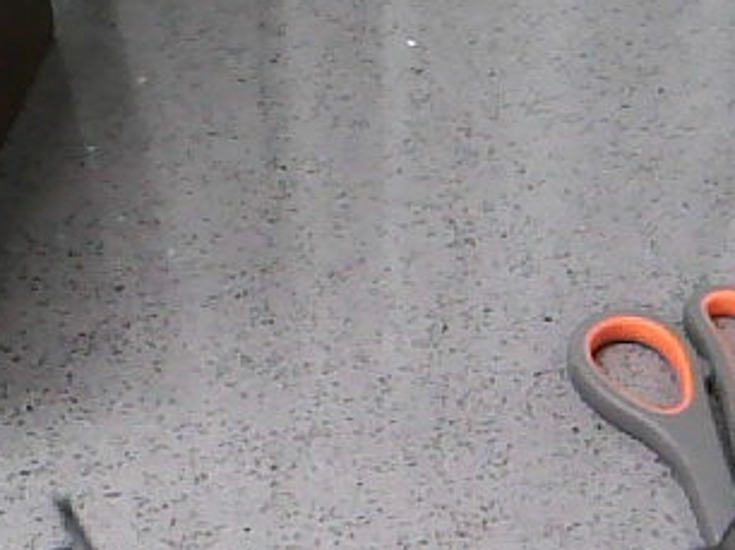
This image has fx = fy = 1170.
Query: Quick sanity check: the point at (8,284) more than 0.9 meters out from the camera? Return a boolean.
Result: False
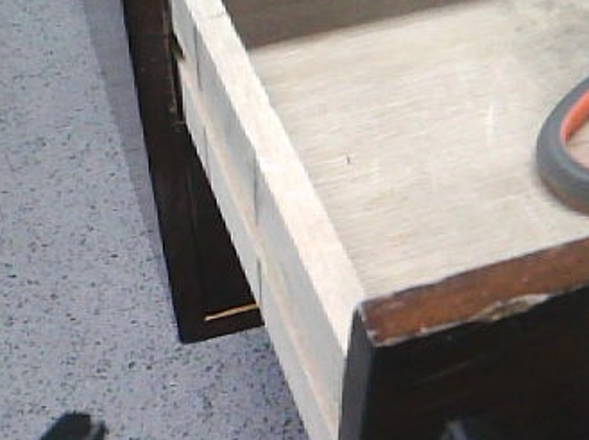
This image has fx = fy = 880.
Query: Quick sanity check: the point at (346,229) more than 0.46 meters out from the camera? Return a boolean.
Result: False
